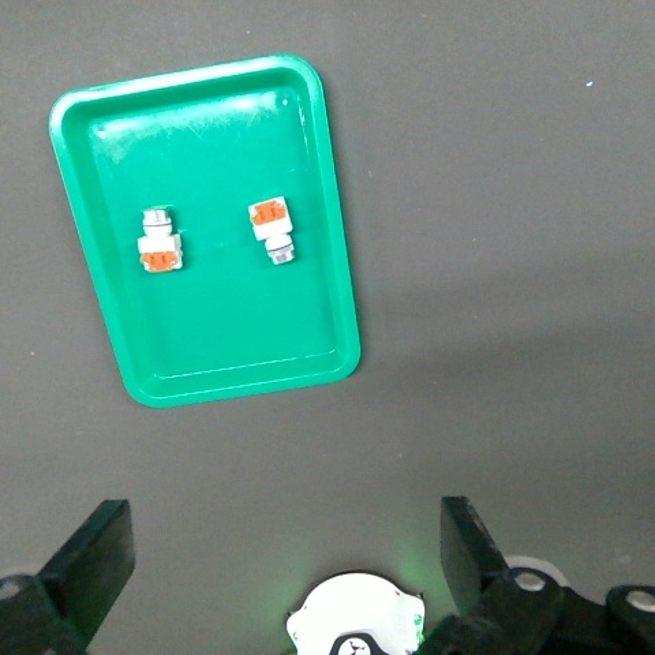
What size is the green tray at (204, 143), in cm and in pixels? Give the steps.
Real size ≈ 33.1 cm
Opposite edges: (179, 73), (236, 395)
Size in pixels = √((236 − 179)² + (395 − 73)²) = 327 px
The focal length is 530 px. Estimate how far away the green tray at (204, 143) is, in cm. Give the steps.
Depth = focal length × real size / size in pixels = 530 × 33.1 / 327 = 53.6 cm
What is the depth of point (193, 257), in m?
0.567
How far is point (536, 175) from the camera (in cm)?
54.5
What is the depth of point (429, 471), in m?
0.656
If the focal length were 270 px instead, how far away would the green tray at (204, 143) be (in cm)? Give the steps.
Depth = focal length × real size / size in pixels = 270 × 33.1 / 327 = 27.3 cm
